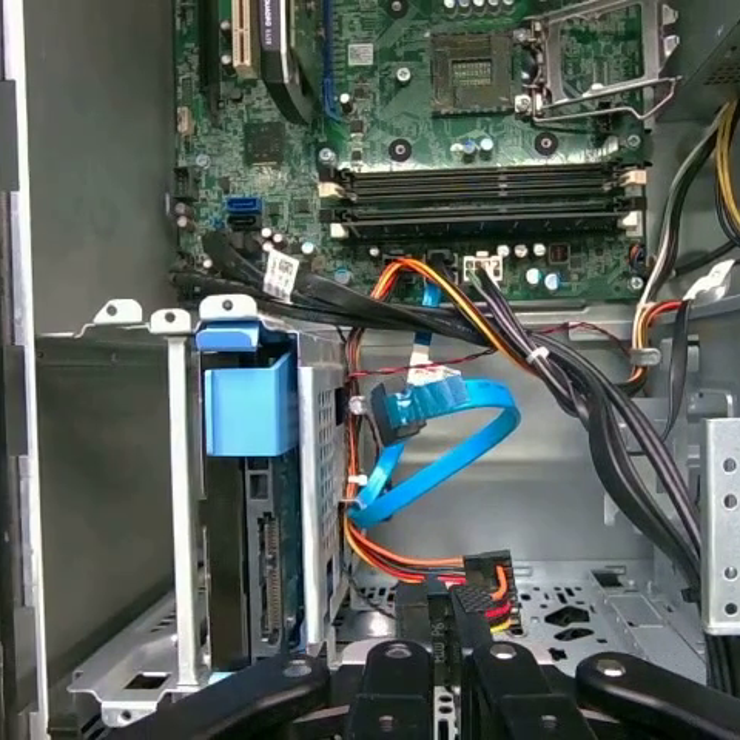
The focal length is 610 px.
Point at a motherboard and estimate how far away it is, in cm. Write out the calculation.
Pixel: (358, 134)
Edges: (179, 144), (647, 153)
Apparent size = √((647 - 179)² + (153 - 144)²) = 468 px
Actual size ≈ 24.3 cm
Depth = focal length × actual size / apparent size = 610 × 24.3 / 468 = 31.7 cm
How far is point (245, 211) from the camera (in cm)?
31.7
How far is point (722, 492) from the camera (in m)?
0.17
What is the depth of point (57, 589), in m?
0.21
